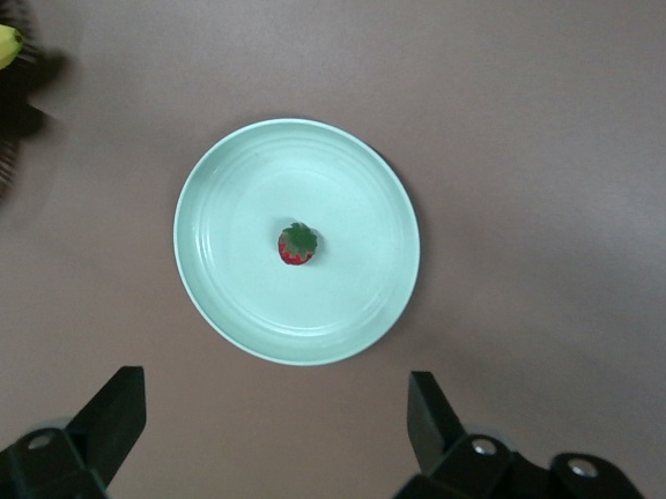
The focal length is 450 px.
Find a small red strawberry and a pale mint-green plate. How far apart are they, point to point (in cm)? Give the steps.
Small red strawberry: at (297, 241), depth ≈ 34.6 cm
Pale mint-green plate: at (274, 174), depth ≈ 36.2 cm
Difference in the image plane ≈ 5.7 cm
Depth difference = 36.2 − 34.6 = 1.6 cm
Distance = √(difference in the image plane² + depth difference²) = √(5.7² + 1.6²) = 5.9 cm
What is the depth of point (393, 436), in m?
0.39
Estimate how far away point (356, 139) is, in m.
0.35
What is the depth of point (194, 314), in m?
0.41
